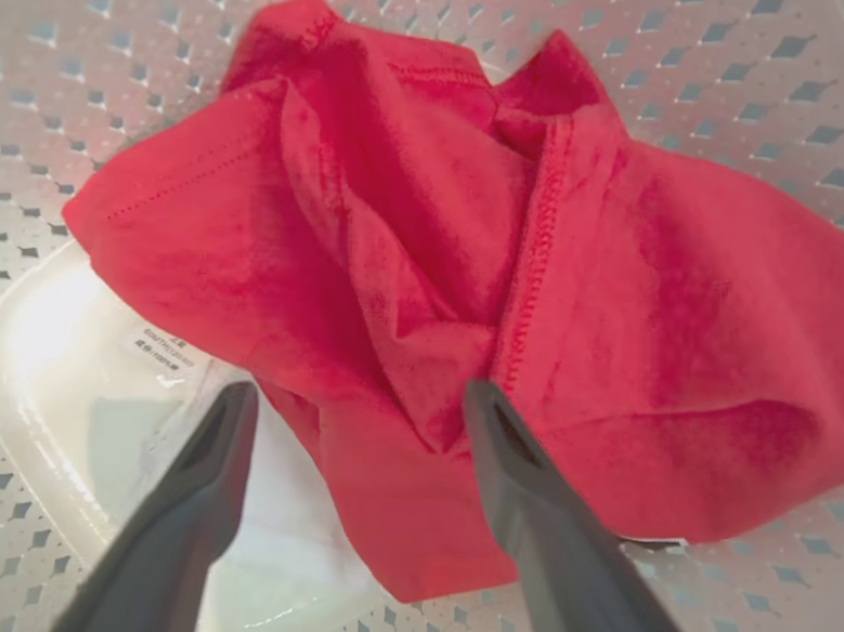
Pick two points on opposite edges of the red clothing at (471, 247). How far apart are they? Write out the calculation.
Actual size ~ 19.7 cm
Endpoints: (250, 23), (750, 529)
Size in the image = sqrt((750 - 250)**2 + (529 - 23)**2) = 711 px
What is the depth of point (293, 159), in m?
0.139
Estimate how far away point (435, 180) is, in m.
0.129
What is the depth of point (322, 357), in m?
0.143
